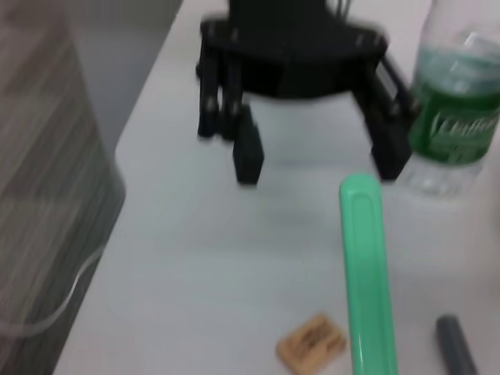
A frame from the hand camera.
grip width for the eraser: 2.3 centimeters
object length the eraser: 3.5 centimeters
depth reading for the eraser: 27.4 centimeters
